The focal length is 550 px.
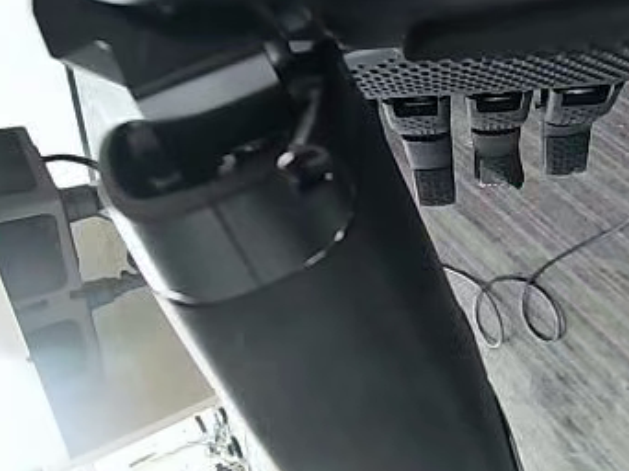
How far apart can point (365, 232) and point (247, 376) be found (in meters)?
0.02

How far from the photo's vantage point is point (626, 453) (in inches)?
34.57

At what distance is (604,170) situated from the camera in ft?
2.41

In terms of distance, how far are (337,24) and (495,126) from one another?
11.2 cm

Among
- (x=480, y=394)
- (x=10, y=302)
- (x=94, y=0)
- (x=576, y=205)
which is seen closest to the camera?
(x=94, y=0)

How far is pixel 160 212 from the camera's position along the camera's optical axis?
6.3 centimetres

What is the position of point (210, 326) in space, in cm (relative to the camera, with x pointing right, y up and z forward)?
(-1.2, -1.1, 7.1)

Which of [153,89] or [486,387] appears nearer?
[153,89]

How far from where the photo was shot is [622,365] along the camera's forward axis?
2.704 feet

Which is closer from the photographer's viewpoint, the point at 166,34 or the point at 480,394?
the point at 166,34

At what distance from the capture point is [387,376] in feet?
0.24

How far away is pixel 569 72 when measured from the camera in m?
0.09

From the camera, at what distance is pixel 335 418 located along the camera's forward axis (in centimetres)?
7.4

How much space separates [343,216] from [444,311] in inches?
0.93

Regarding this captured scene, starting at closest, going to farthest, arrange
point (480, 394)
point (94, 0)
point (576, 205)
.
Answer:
1. point (94, 0)
2. point (480, 394)
3. point (576, 205)

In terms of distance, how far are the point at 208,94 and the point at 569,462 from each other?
118.7 centimetres

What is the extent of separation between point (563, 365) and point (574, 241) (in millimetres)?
258

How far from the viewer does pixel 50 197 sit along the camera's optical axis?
3.499ft

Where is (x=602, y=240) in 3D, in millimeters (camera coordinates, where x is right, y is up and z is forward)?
(437, -7, 781)

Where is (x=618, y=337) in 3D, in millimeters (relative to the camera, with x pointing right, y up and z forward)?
(482, -164, 811)

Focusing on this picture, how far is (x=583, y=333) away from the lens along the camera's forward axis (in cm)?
87.8

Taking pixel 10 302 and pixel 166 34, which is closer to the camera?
pixel 166 34

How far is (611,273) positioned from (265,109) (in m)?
0.86
